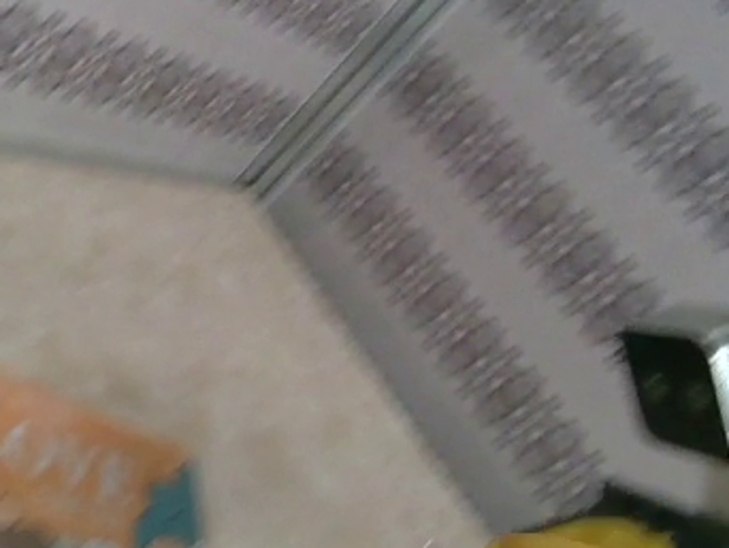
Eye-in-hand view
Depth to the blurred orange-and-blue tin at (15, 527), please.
12.8 in

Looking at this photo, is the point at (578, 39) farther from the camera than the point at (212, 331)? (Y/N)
Y

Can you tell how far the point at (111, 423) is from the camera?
16.0 in

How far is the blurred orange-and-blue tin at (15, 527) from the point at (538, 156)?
25.1 in

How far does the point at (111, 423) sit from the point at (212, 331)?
10.7 in

